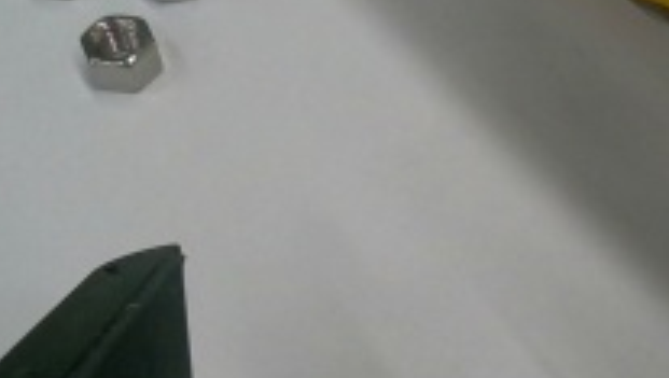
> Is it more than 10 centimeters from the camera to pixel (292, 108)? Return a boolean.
True
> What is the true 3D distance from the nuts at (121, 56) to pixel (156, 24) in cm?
2.9 centimeters
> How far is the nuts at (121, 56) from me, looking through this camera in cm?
21.4 centimeters
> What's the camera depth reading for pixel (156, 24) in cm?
23.8 centimeters
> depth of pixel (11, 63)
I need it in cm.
22.8 centimeters
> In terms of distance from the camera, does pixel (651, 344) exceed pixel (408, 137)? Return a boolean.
False
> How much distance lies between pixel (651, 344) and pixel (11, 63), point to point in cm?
20.6 centimeters
